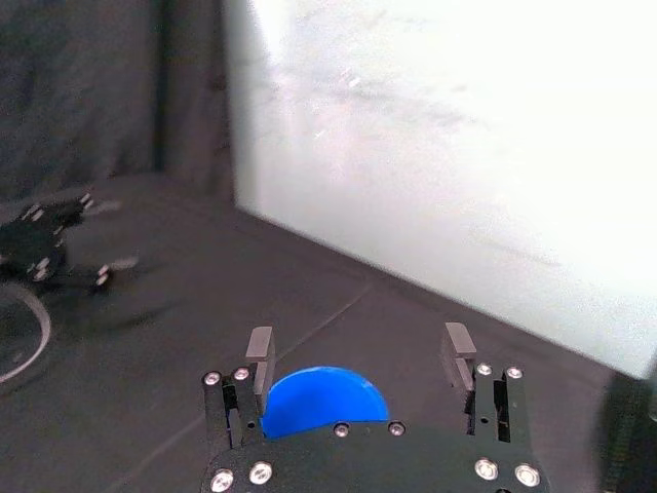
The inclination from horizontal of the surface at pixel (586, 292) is 90 deg.
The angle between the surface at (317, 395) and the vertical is 11 deg.
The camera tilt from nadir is 61 deg.
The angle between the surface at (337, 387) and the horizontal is 79 deg.
